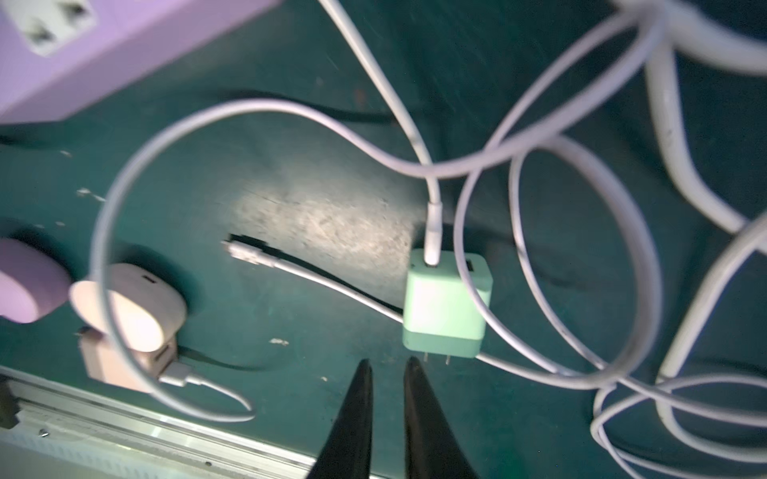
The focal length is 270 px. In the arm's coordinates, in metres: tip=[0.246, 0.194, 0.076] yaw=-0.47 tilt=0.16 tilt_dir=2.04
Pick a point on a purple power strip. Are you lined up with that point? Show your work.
Purple power strip: at (142, 34)
Spot straight below the gripper: (400, 273)
Offset right in the picture ≈ -0.102 m
Offset up in the picture ≈ 0.108 m
Picture right, in the arm's axes = (cos(yaw), sin(yaw)) = (cos(-0.47), sin(-0.47)) = (0.892, -0.453)
Picture up, in the arm's axes = (-sin(yaw), cos(yaw)) = (0.453, 0.892)
Move = offset right × picture right + offset up × picture up = -0.102 × (0.892, -0.453) + 0.108 × (0.453, 0.892) = (-0.042, 0.143) m
Goal = tip + move = (0.246, 0.194) + (-0.042, 0.143) = (0.204, 0.337) m
Distance to move = √((-0.042)² + 0.143²) = 0.149 m
Lined up (within 0.02 m)? 0.149 ≥ 0.02, so no
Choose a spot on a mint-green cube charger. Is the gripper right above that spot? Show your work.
Mint-green cube charger: at (443, 321)
Spot straight below the gripper: (400, 273)
Offset right in the picture ≈ 0.025 m
Offset up in the picture ≈ -0.009 m
Picture right, in the arm's axes = (cos(yaw), sin(yaw)) = (cos(-0.47), sin(-0.47)) = (0.892, -0.453)
Picture up, in the arm's axes = (-sin(yaw), cos(yaw)) = (0.453, 0.892)
Move = offset right × picture right + offset up × picture up = 0.025 × (0.892, -0.453) + (-0.009) × (0.453, 0.892) = (0.018, -0.019) m
Goal = tip + move = (0.246, 0.194) + (0.018, -0.019) = (0.264, 0.175) m
Distance to move = √(0.018² + (-0.019)²) = 0.026 m
Lined up (within 0.02 m)? 0.026 ≥ 0.02, so no
